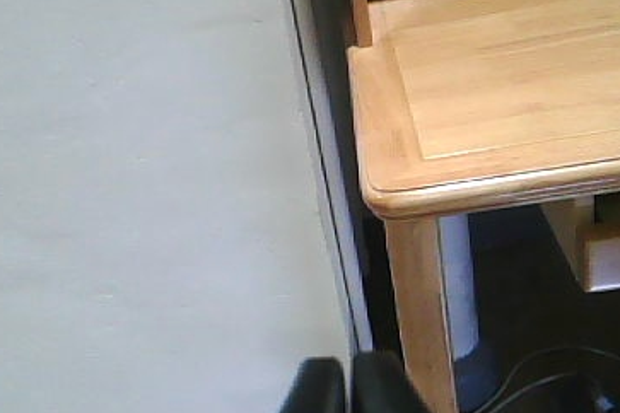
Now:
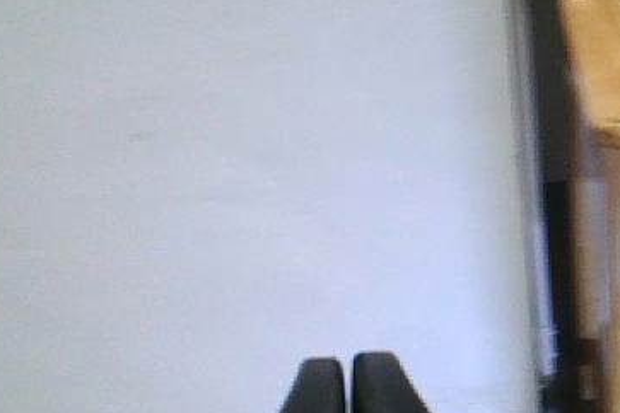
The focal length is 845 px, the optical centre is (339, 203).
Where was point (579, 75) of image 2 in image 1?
[358, 137]
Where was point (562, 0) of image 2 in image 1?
[350, 51]
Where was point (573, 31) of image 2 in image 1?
[354, 88]
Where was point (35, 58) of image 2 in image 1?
out of view
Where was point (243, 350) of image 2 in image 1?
out of view
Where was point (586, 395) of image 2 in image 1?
out of view
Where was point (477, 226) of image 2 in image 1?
[287, 286]
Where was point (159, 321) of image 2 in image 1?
out of view
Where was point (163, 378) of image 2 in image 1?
out of view
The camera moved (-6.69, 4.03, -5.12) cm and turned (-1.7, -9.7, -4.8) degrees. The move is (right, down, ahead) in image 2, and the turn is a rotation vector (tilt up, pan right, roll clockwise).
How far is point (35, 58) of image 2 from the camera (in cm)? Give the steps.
Same point in image 1: out of view, so can't triangulate
Estimated depth ≈ 98.1 cm
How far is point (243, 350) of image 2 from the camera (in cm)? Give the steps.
Same point in image 1: out of view, so can't triangulate
Estimated depth ≈ 116.5 cm
